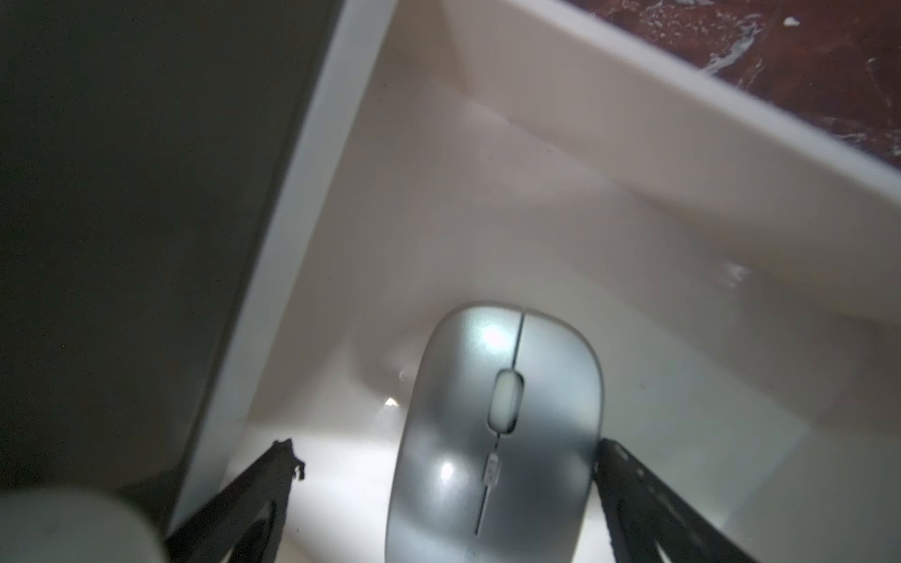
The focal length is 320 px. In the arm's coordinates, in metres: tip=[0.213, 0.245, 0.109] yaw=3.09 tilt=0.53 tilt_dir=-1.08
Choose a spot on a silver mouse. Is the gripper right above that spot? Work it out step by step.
Silver mouse: pixel (502, 429)
Spot straight below the gripper: (448, 451)
Gap right in the picture ≈ 0.017 m
Gap up in the picture ≈ 0.008 m
Picture right, in the arm's axes = (cos(yaw), sin(yaw)) = (cos(3.09), sin(3.09)) = (-0.999, 0.052)
Picture up, in the arm's axes = (-sin(yaw), cos(yaw)) = (-0.052, -0.999)
Move = gap right × picture right + gap up × picture up = 0.017 × (-0.999, 0.052) + 0.008 × (-0.052, -0.999) = (-0.017, -0.007) m
New position = tip + move = (0.213, 0.245) + (-0.017, -0.007) = (0.196, 0.238) m
Distance to move = √((-0.017)² + (-0.007)²) = 0.018 m
Lined up (within 0.02 m)? 0.018 < 0.02, so yes
